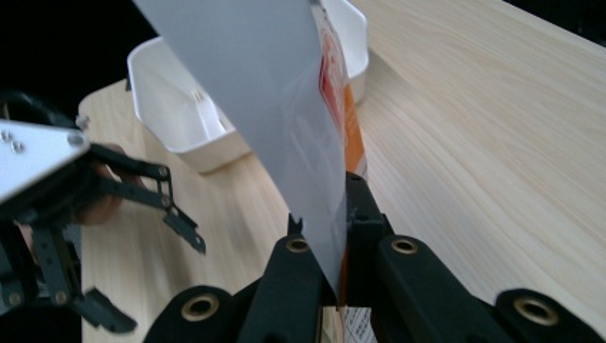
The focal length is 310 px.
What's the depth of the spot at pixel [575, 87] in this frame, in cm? 31.7 centimeters
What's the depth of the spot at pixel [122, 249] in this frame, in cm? 30.9 centimeters
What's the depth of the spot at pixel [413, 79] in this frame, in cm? 36.7 centimeters
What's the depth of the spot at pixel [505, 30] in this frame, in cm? 38.6 centimeters
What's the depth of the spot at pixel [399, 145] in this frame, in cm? 31.7 centimeters
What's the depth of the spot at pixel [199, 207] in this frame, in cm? 32.0 centimeters
